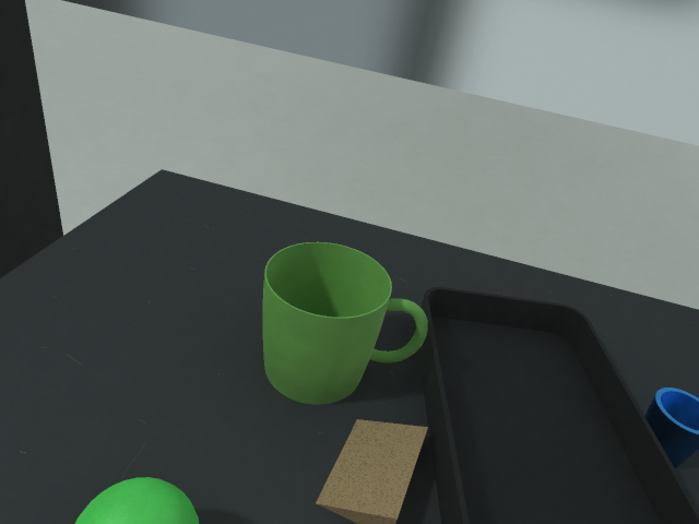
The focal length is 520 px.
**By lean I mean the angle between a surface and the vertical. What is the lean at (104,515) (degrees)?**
67°

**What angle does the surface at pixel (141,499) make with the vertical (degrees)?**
78°

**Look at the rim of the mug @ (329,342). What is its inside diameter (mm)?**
97 mm

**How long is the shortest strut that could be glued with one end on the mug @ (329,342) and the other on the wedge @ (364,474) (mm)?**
22 mm

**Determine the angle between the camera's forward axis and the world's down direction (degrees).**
57°

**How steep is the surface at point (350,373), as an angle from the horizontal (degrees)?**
84°

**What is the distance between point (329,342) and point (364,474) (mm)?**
95 mm

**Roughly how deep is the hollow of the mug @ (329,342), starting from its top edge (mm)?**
93 mm

